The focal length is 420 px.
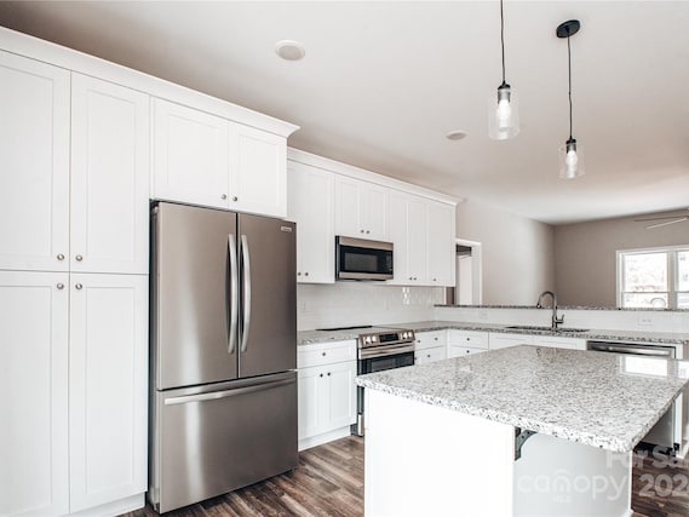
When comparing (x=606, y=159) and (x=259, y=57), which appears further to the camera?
(x=606, y=159)

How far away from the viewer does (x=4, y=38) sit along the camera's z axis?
6.21 ft

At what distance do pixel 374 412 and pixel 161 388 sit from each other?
1210 millimetres

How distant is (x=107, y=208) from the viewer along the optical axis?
7.11 ft

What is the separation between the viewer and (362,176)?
13.0ft

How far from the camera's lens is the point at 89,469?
2.07 meters

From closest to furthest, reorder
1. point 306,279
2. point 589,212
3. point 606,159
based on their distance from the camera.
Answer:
point 306,279 < point 606,159 < point 589,212

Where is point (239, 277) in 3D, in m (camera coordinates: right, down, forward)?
(-0.63, 0.12, 2.48)

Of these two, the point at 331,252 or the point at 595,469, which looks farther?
the point at 331,252

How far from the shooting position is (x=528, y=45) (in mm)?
2273

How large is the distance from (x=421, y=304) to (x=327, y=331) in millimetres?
1738

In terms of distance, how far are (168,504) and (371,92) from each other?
108 inches

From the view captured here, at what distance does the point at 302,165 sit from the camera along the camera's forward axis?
3.47 meters

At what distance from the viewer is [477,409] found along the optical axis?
4.13 ft

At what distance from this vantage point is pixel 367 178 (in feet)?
13.2

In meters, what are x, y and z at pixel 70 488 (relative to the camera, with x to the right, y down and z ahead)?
(-1.33, 1.12, 2.02)

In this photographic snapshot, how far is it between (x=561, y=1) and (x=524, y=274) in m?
6.20

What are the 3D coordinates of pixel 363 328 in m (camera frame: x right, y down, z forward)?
(0.19, 0.68, 4.06)

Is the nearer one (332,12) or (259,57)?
(332,12)

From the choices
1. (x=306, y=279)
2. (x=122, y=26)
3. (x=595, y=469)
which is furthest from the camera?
(x=306, y=279)

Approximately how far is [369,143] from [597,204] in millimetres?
4542

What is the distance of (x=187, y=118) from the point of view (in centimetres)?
246

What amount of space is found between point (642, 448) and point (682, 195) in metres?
4.41
